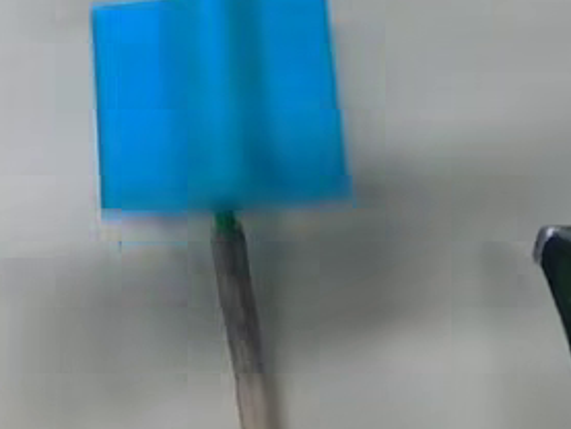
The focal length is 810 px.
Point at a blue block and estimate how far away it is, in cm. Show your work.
Position in the image: (217, 95)
Endpoints: (98, 98), (334, 80)
Span in pixels = √((334 - 98)² + (98 - 80)²) = 237 px
Real span ≈ 3.2 cm
Distance from the camera = focal length × real span / span in pixels = 810 × 3.2 / 237 = 10.9 cm
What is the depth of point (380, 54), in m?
0.128
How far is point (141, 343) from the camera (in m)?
0.123
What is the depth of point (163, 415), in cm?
12.2
